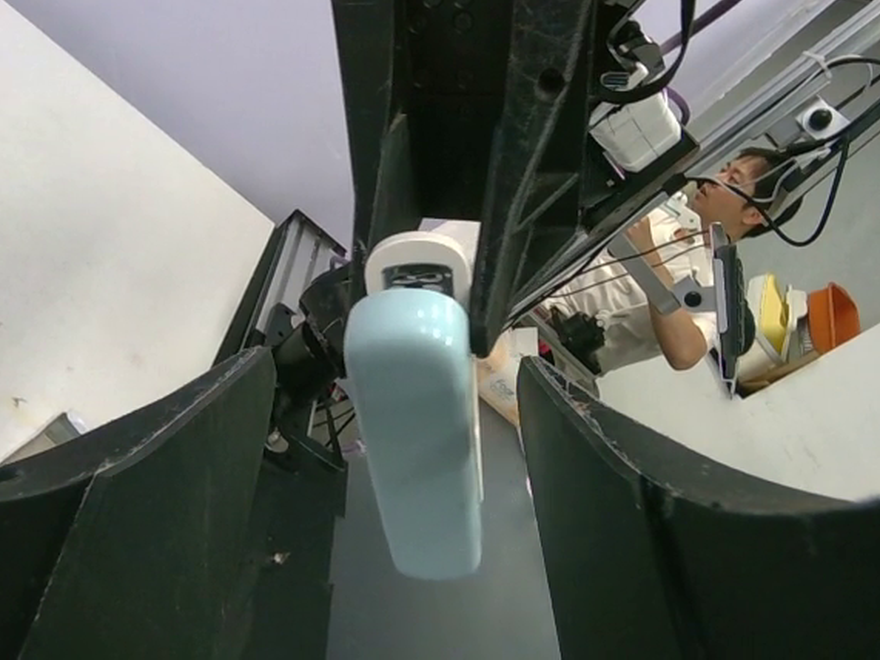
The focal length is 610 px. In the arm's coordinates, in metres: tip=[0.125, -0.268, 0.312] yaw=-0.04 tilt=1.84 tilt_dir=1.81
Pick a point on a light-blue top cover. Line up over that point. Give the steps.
Light-blue top cover: at (413, 444)
Where the gripper would land: (392, 366)
Error right in the picture ~ 0.015 m
Error up in the picture ~ -0.009 m
Picture right, in the arm's axes = (cos(yaw), sin(yaw)) = (cos(-0.04), sin(-0.04)) = (0.999, -0.040)
Picture up, in the arm's axes = (-sin(yaw), cos(yaw)) = (0.040, 0.999)
Move = error right * picture right + error up * picture up = 0.015 * (0.999, -0.040) + (-0.009) * (0.040, 0.999) = (0.015, -0.010) m
Target = tip + move = (0.125, -0.268) + (0.015, -0.010) = (0.140, -0.278) m
Distance to move = sqrt(0.015**2 + (-0.010)**2) = 0.018 m
Already lined up (within 0.02 m)? 0.018 < 0.02, so yes
